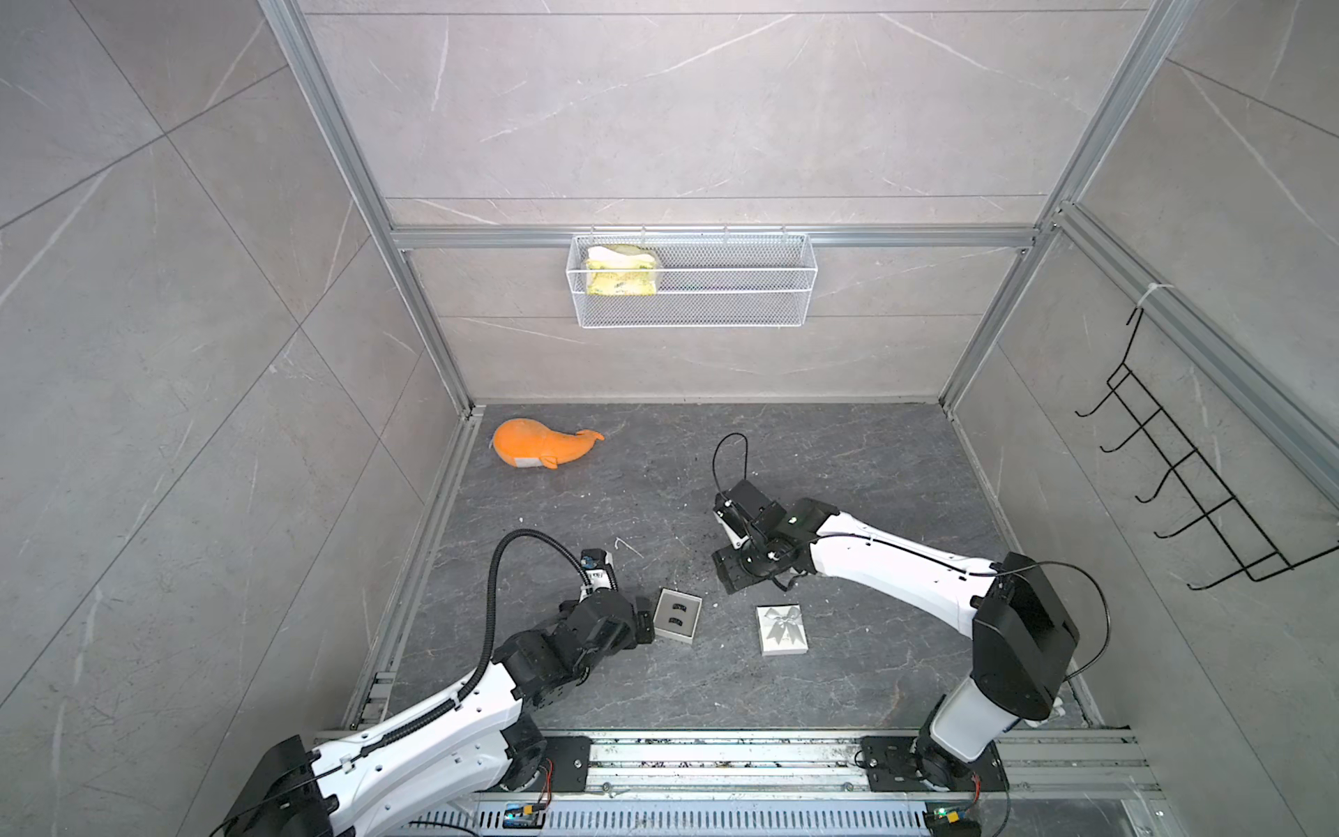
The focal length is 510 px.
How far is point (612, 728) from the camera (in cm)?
79.0
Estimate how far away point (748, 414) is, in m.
1.21
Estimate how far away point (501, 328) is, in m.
1.10
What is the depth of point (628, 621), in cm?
62.5
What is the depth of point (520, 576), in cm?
94.9
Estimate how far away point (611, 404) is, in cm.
123.6
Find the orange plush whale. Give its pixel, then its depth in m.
(527, 443), 1.056 m
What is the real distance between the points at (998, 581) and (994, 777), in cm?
46.9
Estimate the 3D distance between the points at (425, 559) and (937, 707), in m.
0.91
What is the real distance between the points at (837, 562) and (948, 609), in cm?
12.0
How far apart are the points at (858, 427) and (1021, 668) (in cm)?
78.5
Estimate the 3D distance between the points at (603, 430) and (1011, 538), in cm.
90.4
